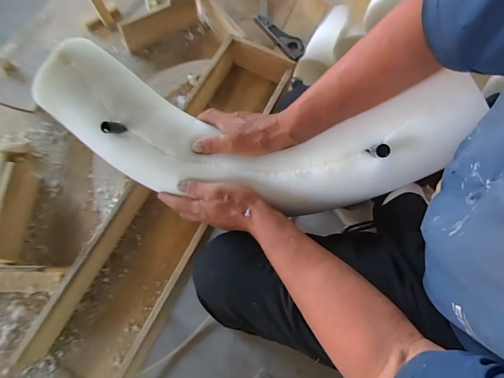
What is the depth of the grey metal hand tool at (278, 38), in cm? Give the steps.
Edges: (258, 14), (301, 57)
Physical size across the view ≈ 14.2 cm
Apparent size = √((301 - 258)² + (57 - 14)²) = 61 px
Focal length ≈ 320 px
Depth = focal length × physical size / apparent size = 320 × 14.2 / 61 = 74.5 cm
